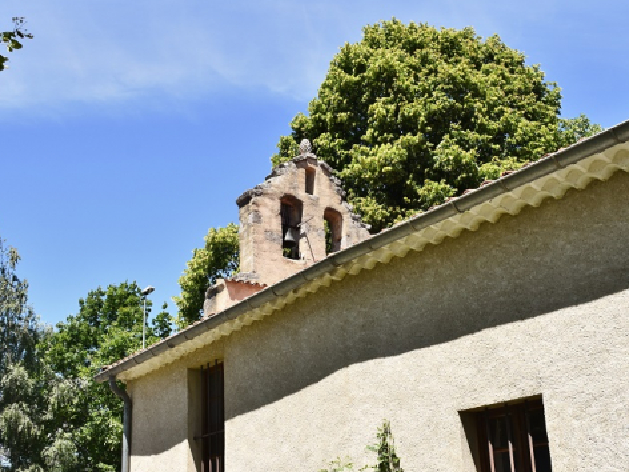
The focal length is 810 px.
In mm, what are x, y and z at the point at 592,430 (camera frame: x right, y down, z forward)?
(2051, 1431, 5857)

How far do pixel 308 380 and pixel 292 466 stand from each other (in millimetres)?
929

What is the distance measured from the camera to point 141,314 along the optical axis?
33746mm

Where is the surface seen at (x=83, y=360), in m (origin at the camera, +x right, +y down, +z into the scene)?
(-9.27, 5.01, 32.73)

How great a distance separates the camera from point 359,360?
8.10 meters

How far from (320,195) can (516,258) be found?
7.97 meters

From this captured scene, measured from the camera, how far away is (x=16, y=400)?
26074 millimetres

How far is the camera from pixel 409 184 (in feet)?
66.3

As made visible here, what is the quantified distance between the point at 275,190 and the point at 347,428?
260 inches

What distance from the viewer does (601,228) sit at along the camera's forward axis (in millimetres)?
6159

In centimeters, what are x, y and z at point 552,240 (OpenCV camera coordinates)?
(194, 4, 649)

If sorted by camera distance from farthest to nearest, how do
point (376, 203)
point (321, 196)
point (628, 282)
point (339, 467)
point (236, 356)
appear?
1. point (376, 203)
2. point (321, 196)
3. point (236, 356)
4. point (339, 467)
5. point (628, 282)

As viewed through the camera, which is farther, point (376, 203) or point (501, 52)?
point (501, 52)

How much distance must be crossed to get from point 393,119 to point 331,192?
716 centimetres

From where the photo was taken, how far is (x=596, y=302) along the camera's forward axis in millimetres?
6058

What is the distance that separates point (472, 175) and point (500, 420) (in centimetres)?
1348

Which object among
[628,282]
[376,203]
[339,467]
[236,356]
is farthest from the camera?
[376,203]

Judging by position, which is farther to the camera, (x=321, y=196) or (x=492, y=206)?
(x=321, y=196)

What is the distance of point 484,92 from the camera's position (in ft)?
70.7

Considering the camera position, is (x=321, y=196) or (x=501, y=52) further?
(x=501, y=52)

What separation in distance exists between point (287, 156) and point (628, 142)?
18.6 metres

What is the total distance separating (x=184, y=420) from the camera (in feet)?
35.6

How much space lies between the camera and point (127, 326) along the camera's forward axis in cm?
3405
